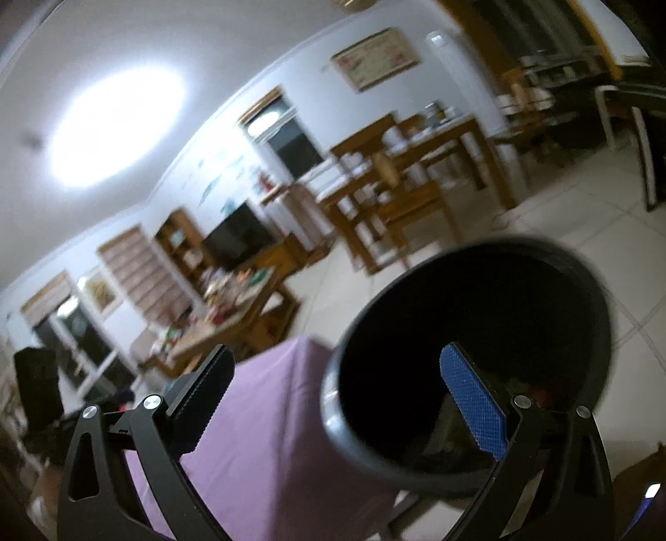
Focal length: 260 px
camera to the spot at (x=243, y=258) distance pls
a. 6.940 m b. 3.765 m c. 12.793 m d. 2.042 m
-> b.
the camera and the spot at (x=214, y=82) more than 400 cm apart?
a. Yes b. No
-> b.
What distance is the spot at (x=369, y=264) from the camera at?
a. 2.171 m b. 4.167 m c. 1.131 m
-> a.
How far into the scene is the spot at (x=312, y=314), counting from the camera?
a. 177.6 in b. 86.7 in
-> b.
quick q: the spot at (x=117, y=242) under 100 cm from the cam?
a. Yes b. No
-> b.
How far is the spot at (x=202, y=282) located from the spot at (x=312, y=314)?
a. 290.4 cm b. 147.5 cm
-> a.
